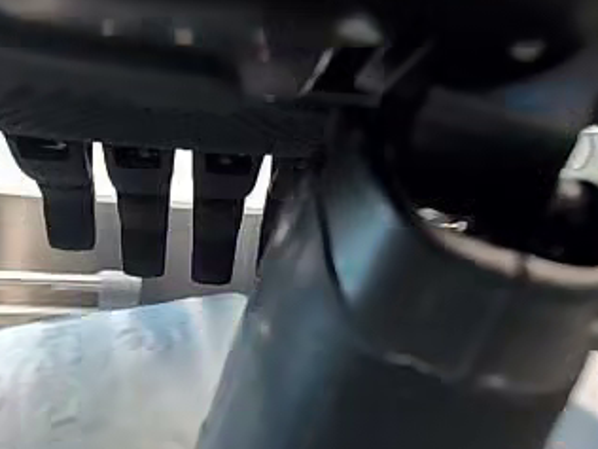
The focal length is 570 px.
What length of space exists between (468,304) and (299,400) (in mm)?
19

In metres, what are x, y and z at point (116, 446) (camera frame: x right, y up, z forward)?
(-0.038, -0.046, 0.113)

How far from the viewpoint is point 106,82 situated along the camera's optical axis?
6.1 centimetres

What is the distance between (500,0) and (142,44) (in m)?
0.03

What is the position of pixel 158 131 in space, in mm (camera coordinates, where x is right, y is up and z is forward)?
(-20, 13, 82)

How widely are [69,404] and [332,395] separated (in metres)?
0.08

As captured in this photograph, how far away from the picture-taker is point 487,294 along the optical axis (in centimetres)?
5.0

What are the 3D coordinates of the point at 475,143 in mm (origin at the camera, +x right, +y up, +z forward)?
(16, 7, 57)

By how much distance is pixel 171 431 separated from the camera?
0.388 feet

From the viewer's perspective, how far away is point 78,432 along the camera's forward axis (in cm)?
11.2

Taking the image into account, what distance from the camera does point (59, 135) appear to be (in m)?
0.08

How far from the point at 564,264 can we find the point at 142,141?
59 millimetres

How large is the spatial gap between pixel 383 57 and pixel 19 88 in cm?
4.1

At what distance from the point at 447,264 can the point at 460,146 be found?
0.01 metres

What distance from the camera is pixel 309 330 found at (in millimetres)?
56

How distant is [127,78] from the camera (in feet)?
0.20

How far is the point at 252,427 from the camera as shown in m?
0.06

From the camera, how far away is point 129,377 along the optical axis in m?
0.12
